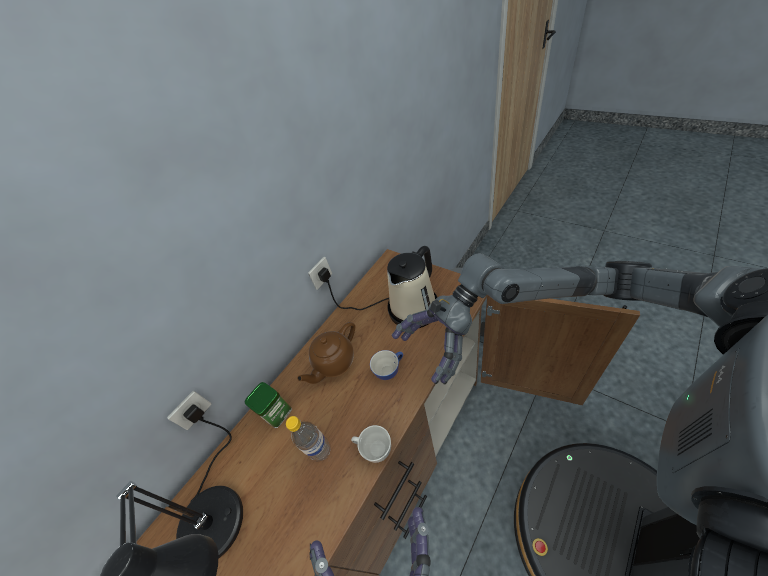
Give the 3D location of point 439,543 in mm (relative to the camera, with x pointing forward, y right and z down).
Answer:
(1454, 231, 1063)

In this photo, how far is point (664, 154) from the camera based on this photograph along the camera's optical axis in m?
2.83

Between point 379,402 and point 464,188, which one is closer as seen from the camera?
point 379,402

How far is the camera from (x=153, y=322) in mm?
768

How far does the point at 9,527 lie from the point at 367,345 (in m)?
0.87

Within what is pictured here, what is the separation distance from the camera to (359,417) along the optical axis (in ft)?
3.33

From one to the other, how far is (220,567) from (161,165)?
922 millimetres

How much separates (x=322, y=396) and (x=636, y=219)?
2503 millimetres

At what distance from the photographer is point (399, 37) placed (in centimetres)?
111.4

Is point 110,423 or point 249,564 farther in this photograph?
point 249,564

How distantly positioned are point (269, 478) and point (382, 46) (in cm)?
129.6

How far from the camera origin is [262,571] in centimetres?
81.8

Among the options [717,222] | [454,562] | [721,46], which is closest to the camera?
[454,562]

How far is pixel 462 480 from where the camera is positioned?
62.50 inches

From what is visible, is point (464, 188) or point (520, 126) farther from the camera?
point (520, 126)

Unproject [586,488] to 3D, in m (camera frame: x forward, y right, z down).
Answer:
(1.274, 0.738, 0.731)

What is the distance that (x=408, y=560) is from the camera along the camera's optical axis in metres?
1.44

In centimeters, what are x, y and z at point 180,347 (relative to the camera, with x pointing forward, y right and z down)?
(84.2, -49.0, 14.3)

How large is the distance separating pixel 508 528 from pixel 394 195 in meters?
1.45

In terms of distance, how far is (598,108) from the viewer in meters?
3.23

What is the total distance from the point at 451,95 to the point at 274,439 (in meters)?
1.49

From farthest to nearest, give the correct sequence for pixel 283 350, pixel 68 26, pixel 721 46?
pixel 721 46, pixel 283 350, pixel 68 26

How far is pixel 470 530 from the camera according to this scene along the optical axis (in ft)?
4.80
